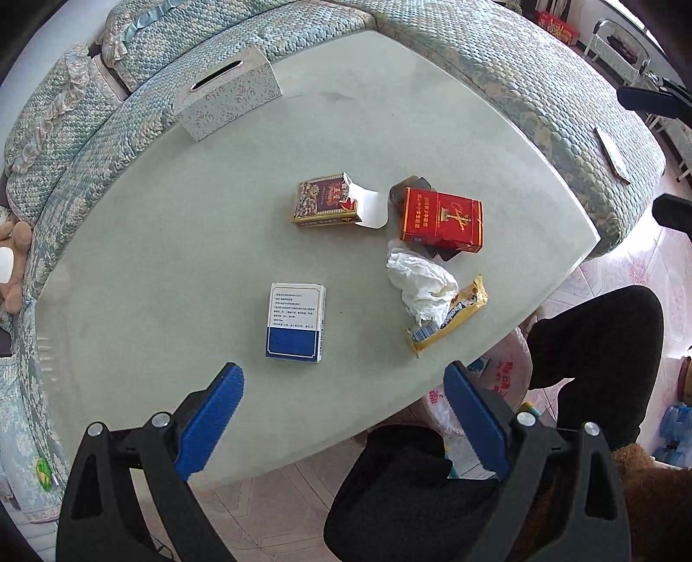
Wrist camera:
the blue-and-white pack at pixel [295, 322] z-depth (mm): 285
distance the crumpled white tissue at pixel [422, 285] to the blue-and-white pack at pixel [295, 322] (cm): 14.0
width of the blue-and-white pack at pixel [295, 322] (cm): 6.4
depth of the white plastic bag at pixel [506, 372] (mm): 528
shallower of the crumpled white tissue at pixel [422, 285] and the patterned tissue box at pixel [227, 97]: crumpled white tissue
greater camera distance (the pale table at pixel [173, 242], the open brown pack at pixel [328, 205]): pale table
